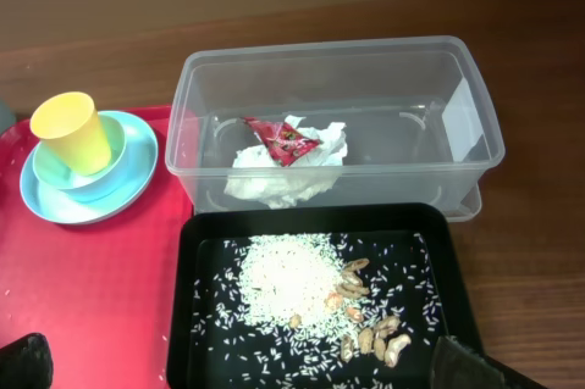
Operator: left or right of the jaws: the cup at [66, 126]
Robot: Left
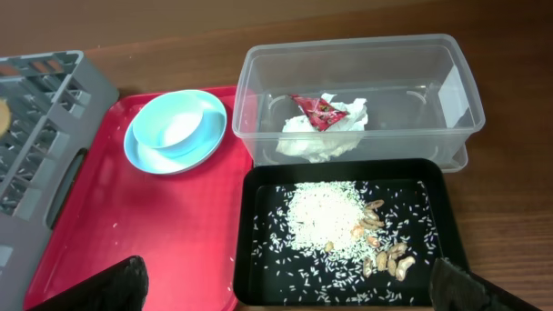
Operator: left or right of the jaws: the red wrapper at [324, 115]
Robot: Right
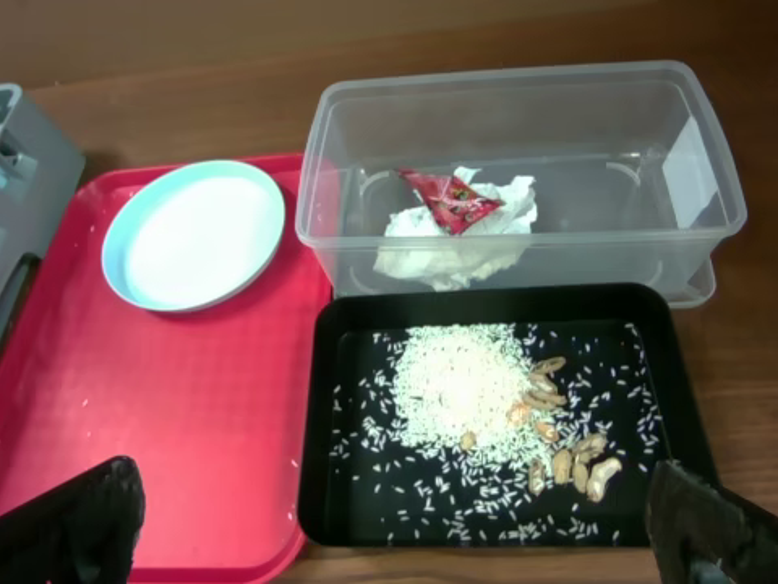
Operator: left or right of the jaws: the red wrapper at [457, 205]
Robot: Right
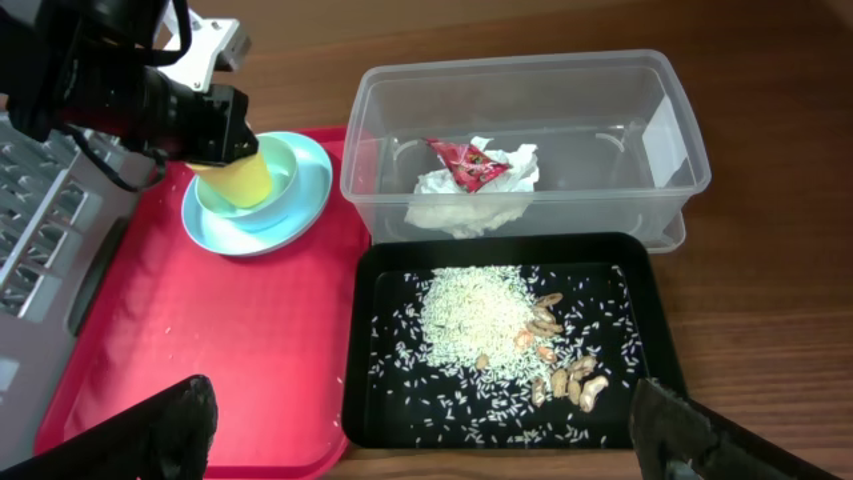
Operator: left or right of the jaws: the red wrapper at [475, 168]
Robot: Right
